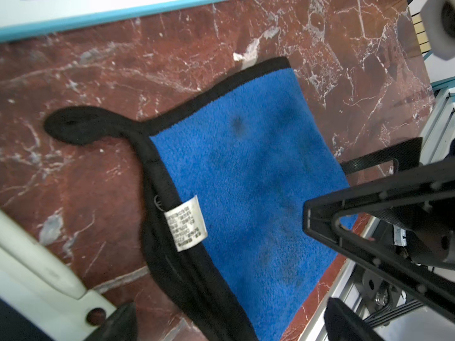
Question: Along the approach direction, how far is the white label at (185, 217) past the fingertips (centimeters)?
Answer: 3.1

Question: What's the horizontal offset of the white label at (185, 217) from the tool tip in this view (centimeters)? Count right as positive.
Answer: -2.4

